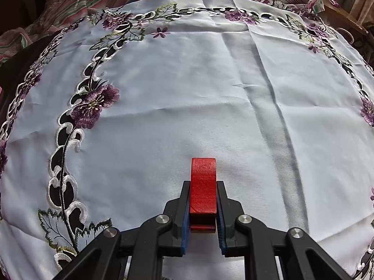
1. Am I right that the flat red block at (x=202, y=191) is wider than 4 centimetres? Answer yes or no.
no
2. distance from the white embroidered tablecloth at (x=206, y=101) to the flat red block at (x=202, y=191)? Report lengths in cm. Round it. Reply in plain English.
Close to 10 centimetres.
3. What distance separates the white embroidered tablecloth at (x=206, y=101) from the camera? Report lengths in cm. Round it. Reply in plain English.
Estimated at 16 centimetres.
